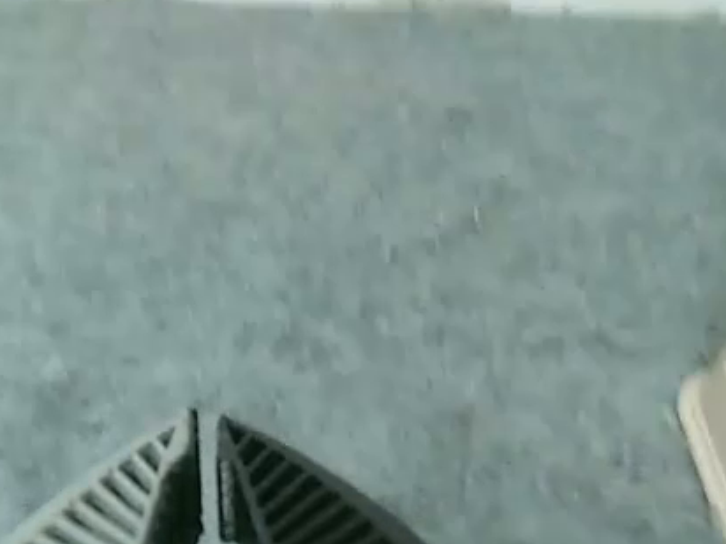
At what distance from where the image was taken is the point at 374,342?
0.247 m

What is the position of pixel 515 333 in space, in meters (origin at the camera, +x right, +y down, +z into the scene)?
(0.047, 0.019, 0.253)

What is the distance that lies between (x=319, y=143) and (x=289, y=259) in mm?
62

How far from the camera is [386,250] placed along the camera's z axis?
27.3cm

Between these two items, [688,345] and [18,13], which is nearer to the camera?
[688,345]

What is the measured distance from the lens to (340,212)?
0.929 feet

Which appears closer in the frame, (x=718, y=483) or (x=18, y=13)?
(x=718, y=483)

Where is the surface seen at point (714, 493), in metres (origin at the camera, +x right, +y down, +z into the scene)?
(0.092, 0.059, 0.220)

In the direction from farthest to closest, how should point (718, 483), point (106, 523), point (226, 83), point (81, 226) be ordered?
point (226, 83) > point (81, 226) > point (718, 483) > point (106, 523)

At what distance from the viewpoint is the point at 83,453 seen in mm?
213

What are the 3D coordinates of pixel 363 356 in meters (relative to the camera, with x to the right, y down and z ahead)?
(0.000, 0.026, 0.243)

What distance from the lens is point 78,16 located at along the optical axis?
0.355 meters

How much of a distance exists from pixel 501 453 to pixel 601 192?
11.6 cm

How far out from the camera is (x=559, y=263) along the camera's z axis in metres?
0.274

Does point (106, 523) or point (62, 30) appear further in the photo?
point (62, 30)

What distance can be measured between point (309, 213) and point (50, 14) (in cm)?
17.3

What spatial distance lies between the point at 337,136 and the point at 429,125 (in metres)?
0.037

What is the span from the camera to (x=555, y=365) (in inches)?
9.71

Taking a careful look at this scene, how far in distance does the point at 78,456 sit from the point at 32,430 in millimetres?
17

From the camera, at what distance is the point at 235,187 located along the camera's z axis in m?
0.288

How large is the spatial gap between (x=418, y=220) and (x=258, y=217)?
5.6 centimetres

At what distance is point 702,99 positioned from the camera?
33.7 centimetres

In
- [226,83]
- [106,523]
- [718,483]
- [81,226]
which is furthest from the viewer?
[226,83]
